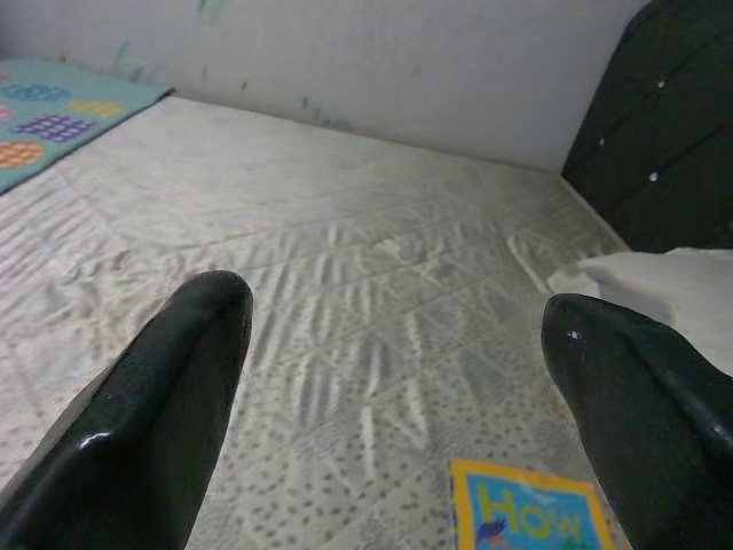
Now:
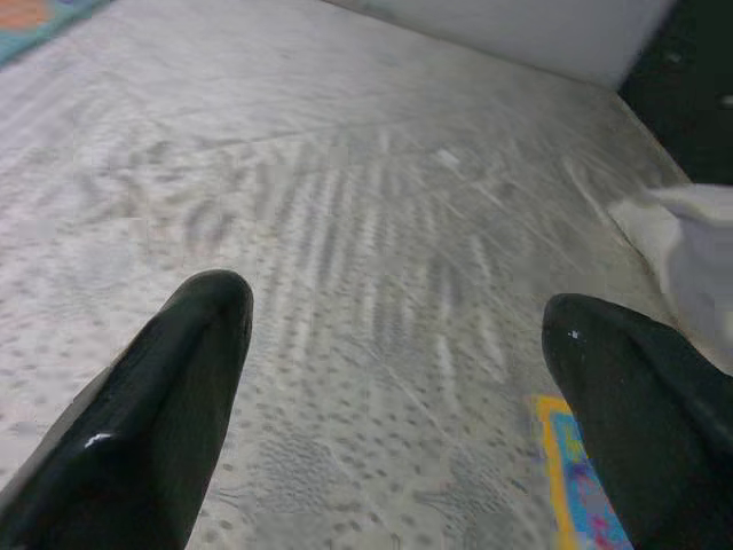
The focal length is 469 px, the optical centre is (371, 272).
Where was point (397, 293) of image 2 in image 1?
[327, 371]
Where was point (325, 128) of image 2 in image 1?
[277, 228]
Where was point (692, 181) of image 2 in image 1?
[630, 248]
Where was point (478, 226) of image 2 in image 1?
[414, 304]
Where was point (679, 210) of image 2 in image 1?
[597, 275]
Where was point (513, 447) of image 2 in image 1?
[427, 509]
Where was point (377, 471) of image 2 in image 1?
[287, 538]
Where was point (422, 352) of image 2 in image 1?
[345, 423]
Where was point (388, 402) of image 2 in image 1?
[306, 472]
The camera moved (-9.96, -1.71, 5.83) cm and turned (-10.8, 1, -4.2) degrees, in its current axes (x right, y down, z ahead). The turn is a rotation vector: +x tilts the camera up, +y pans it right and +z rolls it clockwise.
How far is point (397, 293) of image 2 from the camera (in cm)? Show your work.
Same point in image 1: (327, 371)
Lens distortion: small
Corrected for the turn = (327, 371) rotated by (10.8, -1, 4.2) degrees = (316, 278)
Disparity in x = 316 - 397 = -81 px
Pixels from centre = 316 - 371 = -55 px
Depth = (focal length * move right - pixels from centre * move ahead) / disparity = (469 * (-9.96) - (-55) * 5.83) / (-81) = (-4671.24 - (-320.65)) / (-81) = -4350.59 / (-81) = 53.7 cm
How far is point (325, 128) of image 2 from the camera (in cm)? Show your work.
Same point in image 1: (277, 228)
Lens distortion: small
Corrected for the turn = (277, 228) rotated by (10.8, -1, 4.2) degrees = (272, 128)
Disparity in x = 272 - 325 = -53 px
Pixels from centre = 272 - 371 = -99 px
Depth = (focal length * move right - pixels from centre * move ahead) / disparity = (469 * (-9.96) - (-99) * 5.83) / (-53) = (-4671.24 - (-577.17)) / (-53) = -4094.07 / (-53) = 77.2 cm
